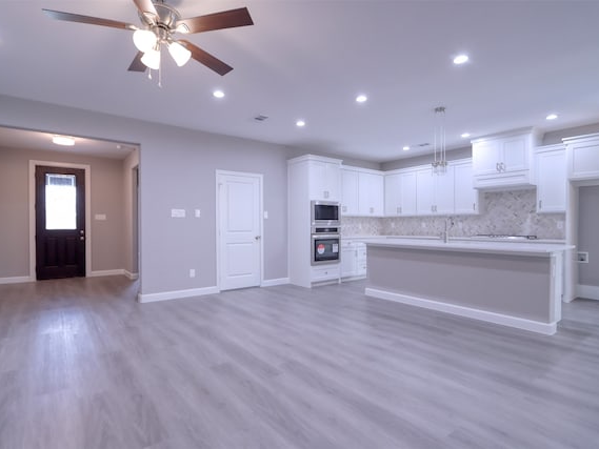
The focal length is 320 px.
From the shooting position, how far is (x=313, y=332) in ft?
11.5

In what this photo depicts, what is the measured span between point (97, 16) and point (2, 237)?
624cm

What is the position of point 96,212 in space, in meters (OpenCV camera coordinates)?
(-4.84, -0.28, 7.43)

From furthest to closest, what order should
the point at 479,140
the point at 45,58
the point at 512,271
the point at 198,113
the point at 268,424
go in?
the point at 479,140, the point at 198,113, the point at 512,271, the point at 45,58, the point at 268,424

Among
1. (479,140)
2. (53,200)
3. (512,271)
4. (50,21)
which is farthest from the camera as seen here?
(53,200)

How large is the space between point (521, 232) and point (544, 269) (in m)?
2.76

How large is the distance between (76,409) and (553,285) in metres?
4.52

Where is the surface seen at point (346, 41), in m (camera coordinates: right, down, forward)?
(0.42, -1.63, 2.82)

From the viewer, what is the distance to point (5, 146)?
6379 millimetres

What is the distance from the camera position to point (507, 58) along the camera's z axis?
313 centimetres

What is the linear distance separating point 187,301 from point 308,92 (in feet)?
11.7

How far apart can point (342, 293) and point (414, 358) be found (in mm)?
2724

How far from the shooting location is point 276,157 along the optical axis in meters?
6.42

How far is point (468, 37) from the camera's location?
2.77m

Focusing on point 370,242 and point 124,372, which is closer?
point 124,372

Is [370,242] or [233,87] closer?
[233,87]

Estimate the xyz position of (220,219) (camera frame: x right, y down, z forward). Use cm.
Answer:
(-142, -10, 565)

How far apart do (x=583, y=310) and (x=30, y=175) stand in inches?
400

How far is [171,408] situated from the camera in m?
2.07

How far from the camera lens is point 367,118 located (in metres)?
4.89

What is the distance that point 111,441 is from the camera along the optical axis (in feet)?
5.73

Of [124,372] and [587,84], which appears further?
[587,84]

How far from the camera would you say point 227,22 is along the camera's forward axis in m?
2.09
